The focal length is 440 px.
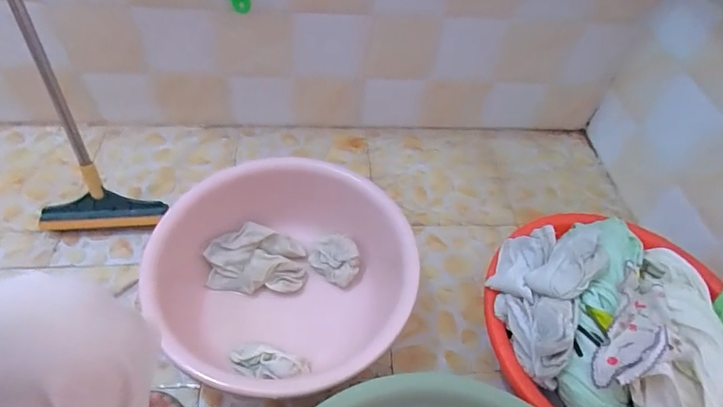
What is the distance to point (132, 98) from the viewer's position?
3.069 feet

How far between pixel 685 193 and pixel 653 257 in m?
0.20

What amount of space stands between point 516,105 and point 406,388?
782mm

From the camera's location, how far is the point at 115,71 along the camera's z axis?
0.88 m

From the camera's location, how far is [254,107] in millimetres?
978

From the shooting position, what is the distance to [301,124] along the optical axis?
1047 mm

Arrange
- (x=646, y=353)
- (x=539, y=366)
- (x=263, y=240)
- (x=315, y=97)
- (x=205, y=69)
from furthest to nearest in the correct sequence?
(x=315, y=97) > (x=205, y=69) > (x=263, y=240) > (x=539, y=366) > (x=646, y=353)

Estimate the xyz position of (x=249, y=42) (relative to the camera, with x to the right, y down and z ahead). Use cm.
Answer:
(-21.8, -31.2, 84.7)

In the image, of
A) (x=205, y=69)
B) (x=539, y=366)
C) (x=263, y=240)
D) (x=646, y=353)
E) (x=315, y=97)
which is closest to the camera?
(x=646, y=353)

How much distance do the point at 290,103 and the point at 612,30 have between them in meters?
0.70

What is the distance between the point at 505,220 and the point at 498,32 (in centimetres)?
40.6

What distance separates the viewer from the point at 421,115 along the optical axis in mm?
1057

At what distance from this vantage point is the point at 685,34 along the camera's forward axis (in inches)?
32.21

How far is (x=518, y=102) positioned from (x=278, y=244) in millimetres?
677

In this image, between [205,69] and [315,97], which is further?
[315,97]

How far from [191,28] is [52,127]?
0.42 meters

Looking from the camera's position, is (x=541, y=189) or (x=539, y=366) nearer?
(x=539, y=366)

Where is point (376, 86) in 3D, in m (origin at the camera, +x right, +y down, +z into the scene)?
(0.033, -0.266, 1.000)

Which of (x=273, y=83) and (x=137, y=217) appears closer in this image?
(x=137, y=217)

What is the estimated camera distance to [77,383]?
25.5 cm

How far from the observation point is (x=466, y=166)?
3.330 ft

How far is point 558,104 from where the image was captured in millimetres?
1074

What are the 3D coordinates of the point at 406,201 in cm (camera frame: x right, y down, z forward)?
(9.7, -0.5, 94.2)
